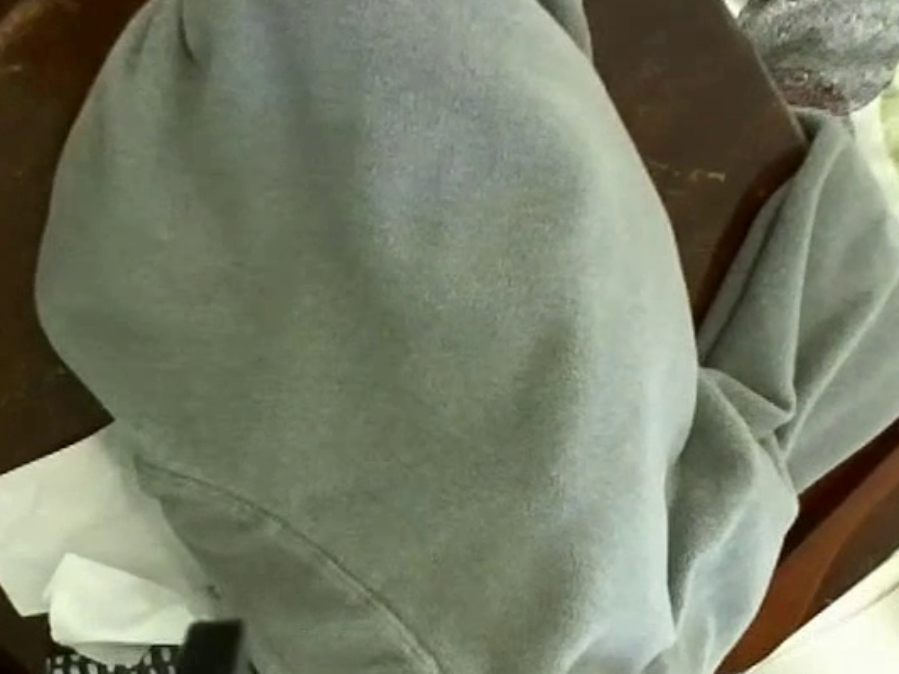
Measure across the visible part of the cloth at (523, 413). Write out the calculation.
True size ≈ 33.9 cm
Opposite edges: (96, 82), (761, 598)
Apparent size = √((761 - 96)² + (598 - 82)²) = 842 px
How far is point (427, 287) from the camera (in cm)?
41.4
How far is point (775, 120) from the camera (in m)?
0.542
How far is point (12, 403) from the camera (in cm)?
53.1
